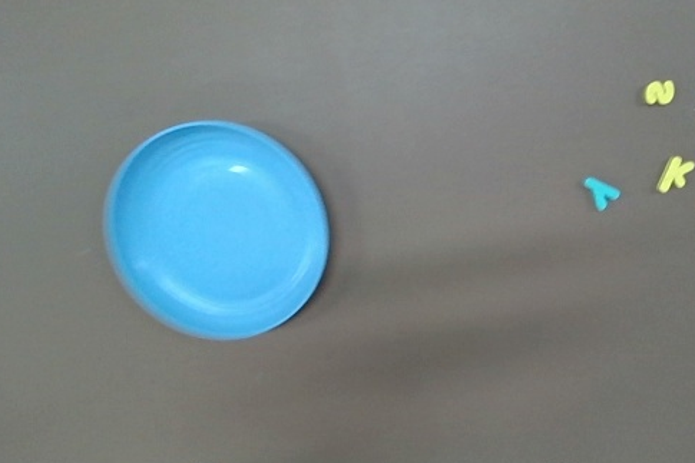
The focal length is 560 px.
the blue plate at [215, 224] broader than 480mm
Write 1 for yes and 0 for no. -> 0
